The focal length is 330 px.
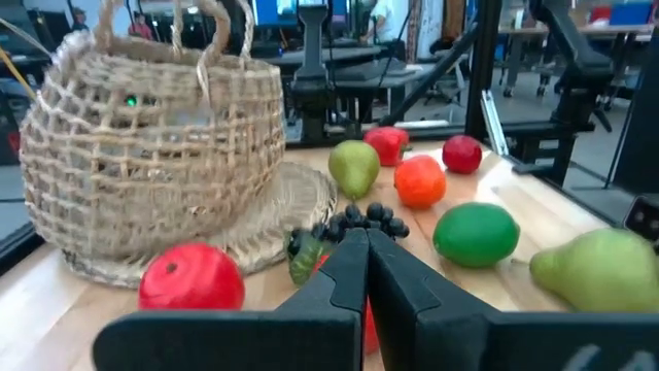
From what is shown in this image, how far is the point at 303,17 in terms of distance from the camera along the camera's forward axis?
2.399 ft

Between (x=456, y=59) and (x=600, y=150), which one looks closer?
(x=456, y=59)

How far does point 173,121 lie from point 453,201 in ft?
1.240

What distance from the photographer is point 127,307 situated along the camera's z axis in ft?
1.032

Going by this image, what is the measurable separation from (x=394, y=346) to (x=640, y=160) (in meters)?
2.918

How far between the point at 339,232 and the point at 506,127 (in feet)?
1.966

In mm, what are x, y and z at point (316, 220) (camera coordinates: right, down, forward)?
(-20, 41, 440)

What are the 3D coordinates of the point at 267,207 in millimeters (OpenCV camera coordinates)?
(-93, 27, 480)

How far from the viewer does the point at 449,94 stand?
4.193 m

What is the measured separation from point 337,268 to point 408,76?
4.222 ft

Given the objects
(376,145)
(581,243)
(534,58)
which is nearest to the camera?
(581,243)

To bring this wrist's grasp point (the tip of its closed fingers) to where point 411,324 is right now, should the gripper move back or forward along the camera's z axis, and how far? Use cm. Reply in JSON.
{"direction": "back", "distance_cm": 5.0}

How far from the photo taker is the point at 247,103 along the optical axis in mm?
356

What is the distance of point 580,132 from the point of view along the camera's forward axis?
76.3cm

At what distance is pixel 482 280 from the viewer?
1.075ft

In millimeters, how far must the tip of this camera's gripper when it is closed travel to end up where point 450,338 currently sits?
65

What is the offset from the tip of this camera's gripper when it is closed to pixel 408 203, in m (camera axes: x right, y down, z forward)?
(0.094, 0.001, 0.348)

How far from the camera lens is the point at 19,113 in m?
3.238

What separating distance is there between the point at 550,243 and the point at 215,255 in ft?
1.184

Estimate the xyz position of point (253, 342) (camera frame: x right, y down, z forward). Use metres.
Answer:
(-0.008, 0.017, 0.036)

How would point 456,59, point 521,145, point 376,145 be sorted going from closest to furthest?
1. point 376,145
2. point 456,59
3. point 521,145

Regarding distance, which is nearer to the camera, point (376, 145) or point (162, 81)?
point (162, 81)

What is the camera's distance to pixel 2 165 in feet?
10.363

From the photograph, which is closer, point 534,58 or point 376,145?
point 376,145

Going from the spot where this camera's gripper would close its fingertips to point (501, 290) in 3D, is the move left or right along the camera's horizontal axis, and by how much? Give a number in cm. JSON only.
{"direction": "right", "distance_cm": 15.1}

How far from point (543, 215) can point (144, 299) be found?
0.458 meters

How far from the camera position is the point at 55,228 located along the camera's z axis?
353 mm
